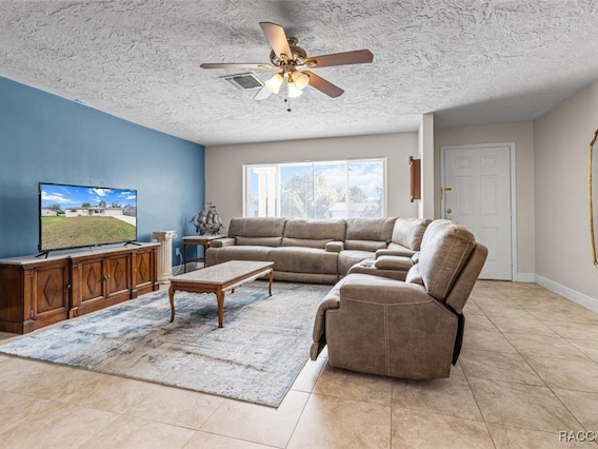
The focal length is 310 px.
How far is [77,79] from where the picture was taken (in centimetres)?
305

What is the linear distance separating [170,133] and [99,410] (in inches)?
178

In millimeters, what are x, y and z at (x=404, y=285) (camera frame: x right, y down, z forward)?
(664, 380, 1920)

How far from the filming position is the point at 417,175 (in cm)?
452

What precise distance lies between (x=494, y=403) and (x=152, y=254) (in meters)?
4.05

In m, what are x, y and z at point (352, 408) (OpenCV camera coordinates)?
(0.28, 0.98, 1.64)

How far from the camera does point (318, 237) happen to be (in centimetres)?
528

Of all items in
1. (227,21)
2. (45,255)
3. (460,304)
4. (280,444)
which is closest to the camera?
(280,444)

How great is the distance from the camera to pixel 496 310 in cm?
335

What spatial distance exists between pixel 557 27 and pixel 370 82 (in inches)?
59.5

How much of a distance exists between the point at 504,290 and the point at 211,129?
500 cm

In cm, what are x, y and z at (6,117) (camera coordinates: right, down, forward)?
(-285, -104, 299)

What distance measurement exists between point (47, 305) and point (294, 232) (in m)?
3.48

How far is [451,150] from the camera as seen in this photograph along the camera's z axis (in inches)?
196

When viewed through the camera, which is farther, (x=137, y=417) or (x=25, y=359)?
(x=25, y=359)

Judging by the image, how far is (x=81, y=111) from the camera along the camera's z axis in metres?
3.75

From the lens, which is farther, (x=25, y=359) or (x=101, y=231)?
(x=101, y=231)

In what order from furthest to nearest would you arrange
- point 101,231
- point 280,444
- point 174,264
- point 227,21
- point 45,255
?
point 174,264, point 101,231, point 45,255, point 227,21, point 280,444

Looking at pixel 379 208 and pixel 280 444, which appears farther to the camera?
pixel 379 208

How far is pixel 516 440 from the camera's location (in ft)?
4.59

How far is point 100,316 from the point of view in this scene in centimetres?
314

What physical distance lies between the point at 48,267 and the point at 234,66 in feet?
8.36

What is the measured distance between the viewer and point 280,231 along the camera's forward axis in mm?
5540
